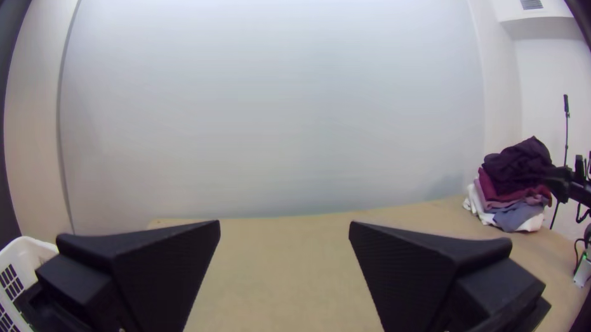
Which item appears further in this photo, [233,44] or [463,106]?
[463,106]

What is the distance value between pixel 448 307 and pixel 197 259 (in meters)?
0.091

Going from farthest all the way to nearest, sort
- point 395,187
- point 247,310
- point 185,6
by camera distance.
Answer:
point 395,187 > point 185,6 > point 247,310

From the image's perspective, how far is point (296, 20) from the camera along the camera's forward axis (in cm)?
52.7

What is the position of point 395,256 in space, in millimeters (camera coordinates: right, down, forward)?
(37, 33, 69)

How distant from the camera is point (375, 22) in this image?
0.575 m

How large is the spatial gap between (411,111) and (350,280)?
1.928 ft

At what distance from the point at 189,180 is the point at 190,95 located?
0.730 ft

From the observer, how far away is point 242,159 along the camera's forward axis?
559mm

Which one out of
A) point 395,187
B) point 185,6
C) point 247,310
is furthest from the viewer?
point 395,187

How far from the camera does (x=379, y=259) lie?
79 millimetres

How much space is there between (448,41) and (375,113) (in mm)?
544

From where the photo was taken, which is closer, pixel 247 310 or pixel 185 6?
pixel 247 310

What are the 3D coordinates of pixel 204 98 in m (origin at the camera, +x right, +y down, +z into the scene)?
(-0.230, -0.175, 0.508)

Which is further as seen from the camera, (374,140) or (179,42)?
(374,140)

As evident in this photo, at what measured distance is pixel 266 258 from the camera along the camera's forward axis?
15.31 inches

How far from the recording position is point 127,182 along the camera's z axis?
19.02 inches

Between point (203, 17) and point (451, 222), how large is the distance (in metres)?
0.916

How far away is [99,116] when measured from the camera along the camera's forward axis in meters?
0.426

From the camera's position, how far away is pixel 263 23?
1.663 ft

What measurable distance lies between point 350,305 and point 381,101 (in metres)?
0.574

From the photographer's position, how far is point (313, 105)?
22.90 inches

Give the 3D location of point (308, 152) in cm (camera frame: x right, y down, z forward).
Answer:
(3.7, -3.7, 60.1)
